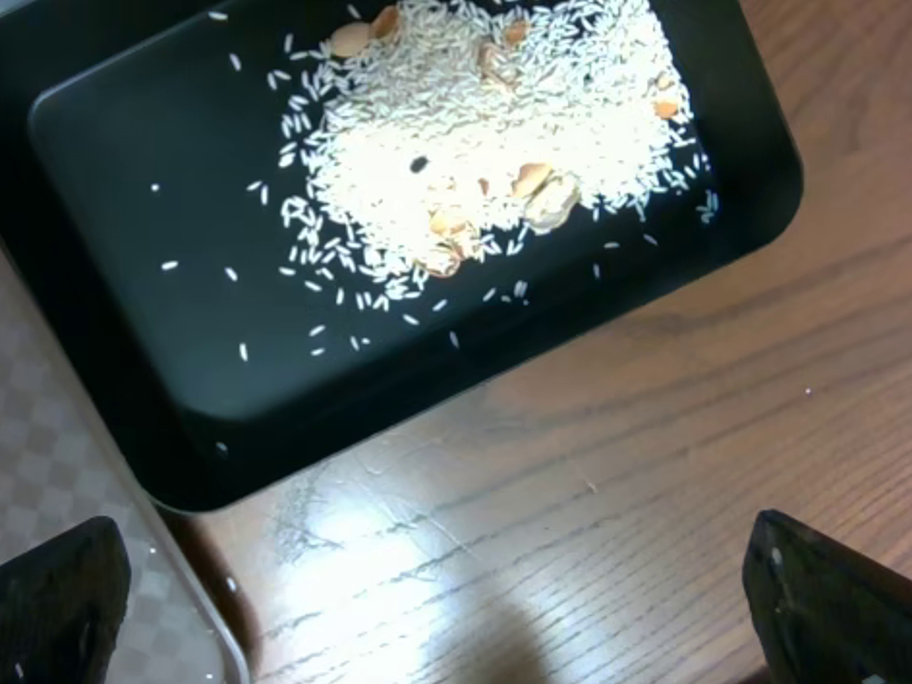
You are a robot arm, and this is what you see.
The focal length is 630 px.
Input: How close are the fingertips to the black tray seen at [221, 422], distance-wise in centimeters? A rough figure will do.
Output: 20cm
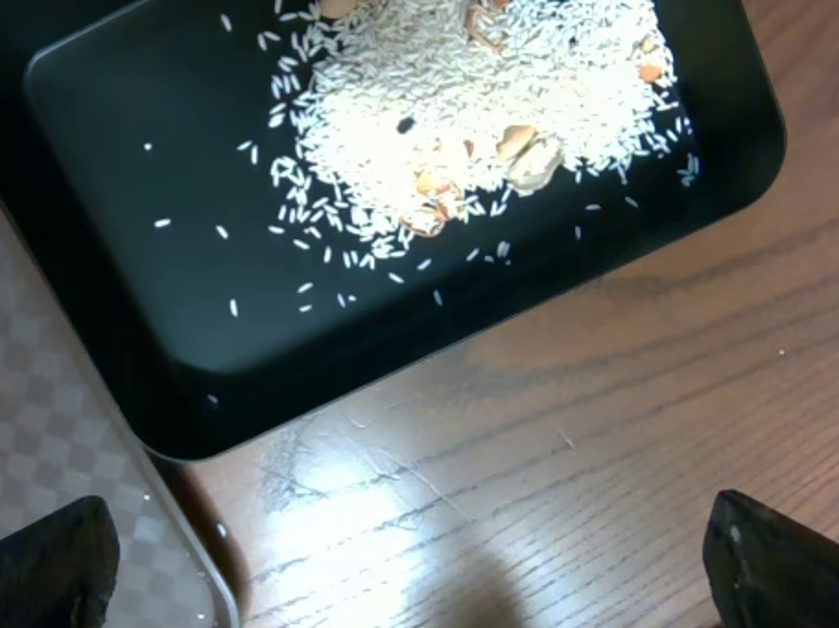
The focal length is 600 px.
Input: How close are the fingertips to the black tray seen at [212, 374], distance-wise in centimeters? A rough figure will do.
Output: 19cm
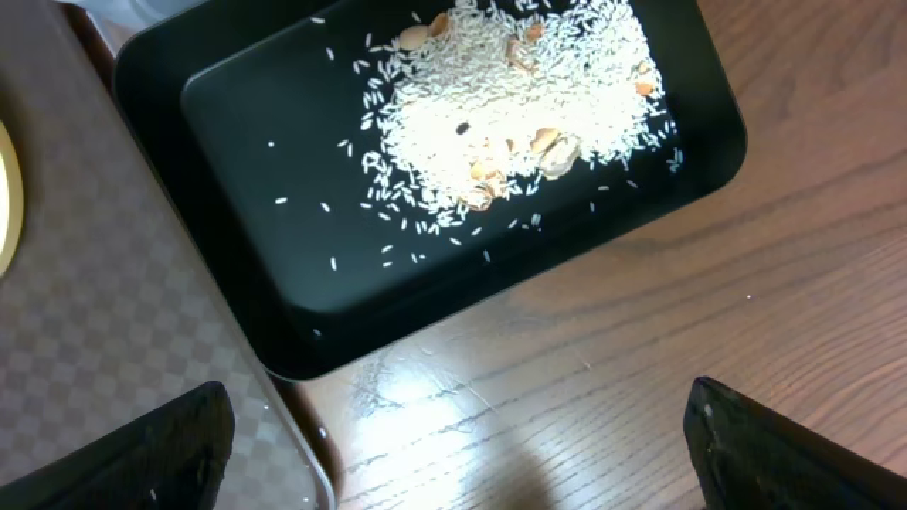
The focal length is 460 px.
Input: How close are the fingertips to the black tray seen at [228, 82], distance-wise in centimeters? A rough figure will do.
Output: 24cm
